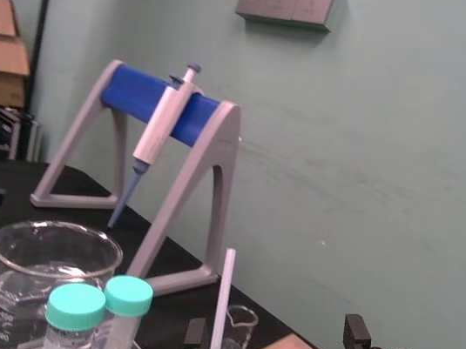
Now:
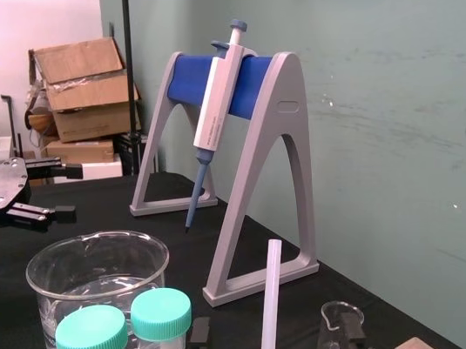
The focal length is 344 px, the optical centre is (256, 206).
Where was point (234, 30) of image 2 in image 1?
[189, 70]
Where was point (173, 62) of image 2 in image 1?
[113, 69]
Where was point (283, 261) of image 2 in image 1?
[186, 270]
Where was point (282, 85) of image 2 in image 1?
[224, 128]
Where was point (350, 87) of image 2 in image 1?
[259, 129]
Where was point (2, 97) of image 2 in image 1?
out of view
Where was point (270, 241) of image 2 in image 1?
[226, 250]
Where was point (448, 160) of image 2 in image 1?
[323, 206]
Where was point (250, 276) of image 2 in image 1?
[160, 279]
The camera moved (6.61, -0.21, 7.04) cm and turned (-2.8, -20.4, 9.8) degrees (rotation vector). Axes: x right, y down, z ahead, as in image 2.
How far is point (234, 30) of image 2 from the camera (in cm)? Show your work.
Match in image 1: (189, 70)
Lens distortion: small
With the camera's turn undone = (189, 70) rotated by (2.8, 20.4, -9.8) degrees = (288, 56)
Parallax in x = 288 − 234 = 54 px
Pixels from centre = 288 − 256 = 32 px
Depth = (focal length × move right − pixels from centre × move ahead) ÷ parallax = (344 × 6.61 − 32 × 7.04) ÷ 54 = (2273.84 − 225.28) ÷ 54 = 2048.56 ÷ 54 = 37.9 cm
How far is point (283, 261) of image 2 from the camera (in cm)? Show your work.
Match in image 1: (186, 270)
Lens distortion: small
With the camera's turn undone = (186, 270) rotated by (2.8, 20.4, -9.8) degrees = (320, 253)
Parallax in x = 320 − 283 = 37 px
Pixels from centre = 320 − 256 = 64 px
Depth = (focal length × move right − pixels from centre × move ahead) ÷ parallax = (344 × 6.61 − 64 × 7.04) ÷ 37 = (2273.84 − 450.56) ÷ 37 = 1823.28 ÷ 37 = 49.3 cm
